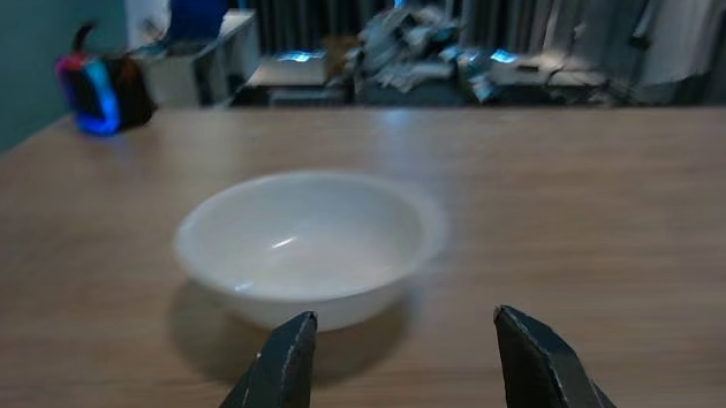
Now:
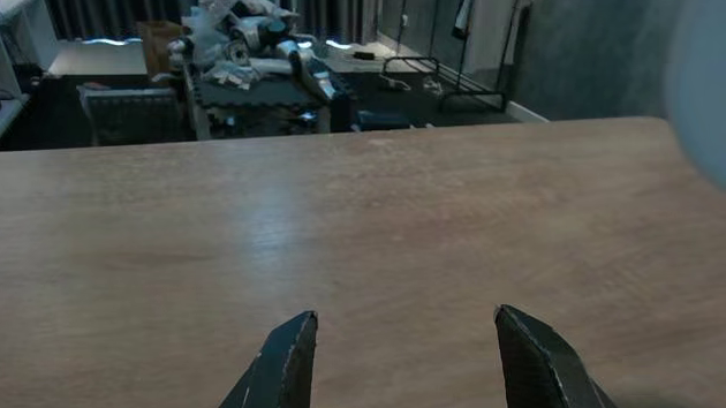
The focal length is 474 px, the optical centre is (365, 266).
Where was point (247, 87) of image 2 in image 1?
[405, 90]
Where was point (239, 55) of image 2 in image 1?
[403, 62]
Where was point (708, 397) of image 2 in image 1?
out of view
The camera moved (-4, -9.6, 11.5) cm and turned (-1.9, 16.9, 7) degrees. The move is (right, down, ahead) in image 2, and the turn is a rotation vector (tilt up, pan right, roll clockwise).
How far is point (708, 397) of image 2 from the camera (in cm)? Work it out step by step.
In image 1: out of view, so can't triangulate
Depth ≈ 24.5 cm
